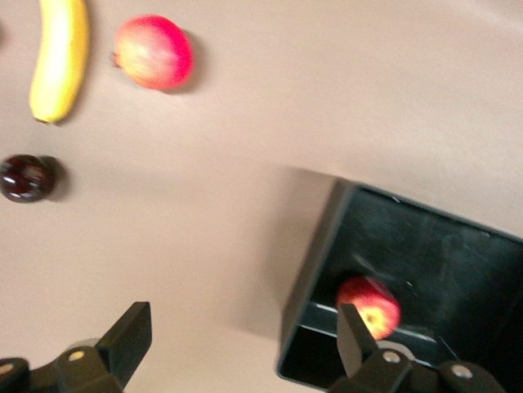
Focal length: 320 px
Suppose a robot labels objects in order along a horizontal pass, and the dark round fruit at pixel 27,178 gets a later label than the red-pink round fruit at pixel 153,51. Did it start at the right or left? right
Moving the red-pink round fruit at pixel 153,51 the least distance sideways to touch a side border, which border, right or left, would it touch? left
